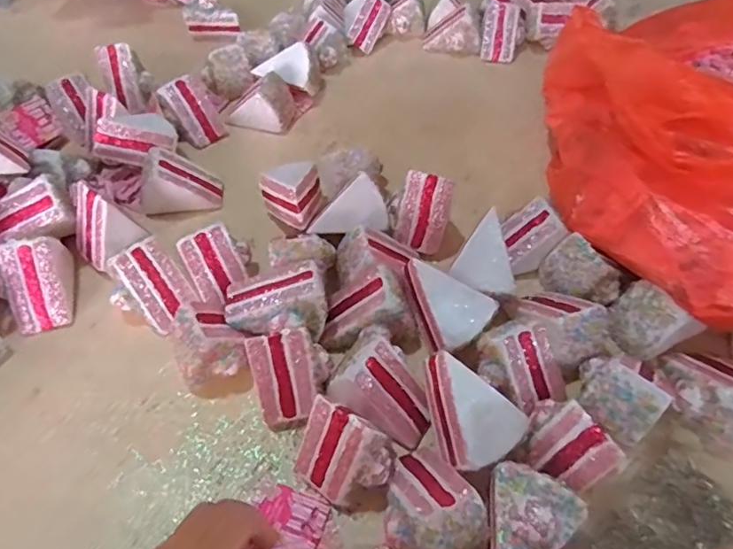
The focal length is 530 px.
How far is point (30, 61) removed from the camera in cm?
92.7

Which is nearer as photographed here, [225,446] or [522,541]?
[522,541]

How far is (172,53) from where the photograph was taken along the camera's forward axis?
908mm

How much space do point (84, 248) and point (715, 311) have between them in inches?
23.95

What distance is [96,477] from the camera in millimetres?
455

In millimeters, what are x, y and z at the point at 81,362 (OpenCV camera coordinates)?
(-281, 86, 521)

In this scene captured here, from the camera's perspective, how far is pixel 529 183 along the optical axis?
695 mm

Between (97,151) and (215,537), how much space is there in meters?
0.489

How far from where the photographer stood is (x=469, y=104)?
0.831 metres

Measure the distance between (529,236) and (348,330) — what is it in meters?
0.217

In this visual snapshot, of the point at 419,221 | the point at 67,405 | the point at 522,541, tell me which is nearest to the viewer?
the point at 522,541

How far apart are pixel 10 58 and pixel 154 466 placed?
33.48 inches

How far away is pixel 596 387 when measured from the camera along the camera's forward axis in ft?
1.507

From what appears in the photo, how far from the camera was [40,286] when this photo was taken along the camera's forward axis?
53.0 cm

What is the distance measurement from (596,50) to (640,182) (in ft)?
0.536

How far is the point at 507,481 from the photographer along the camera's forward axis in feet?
1.322

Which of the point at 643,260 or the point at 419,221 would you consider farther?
the point at 419,221

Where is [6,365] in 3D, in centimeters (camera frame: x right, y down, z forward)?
(-35.3, 8.9, 51.8)

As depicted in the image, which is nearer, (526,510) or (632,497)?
(526,510)

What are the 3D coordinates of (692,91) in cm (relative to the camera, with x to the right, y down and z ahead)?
(31.5, -17.7, 51.7)

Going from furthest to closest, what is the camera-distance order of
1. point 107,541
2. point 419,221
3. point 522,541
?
point 419,221, point 107,541, point 522,541

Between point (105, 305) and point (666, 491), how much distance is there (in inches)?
21.64

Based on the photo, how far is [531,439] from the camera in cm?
44.0
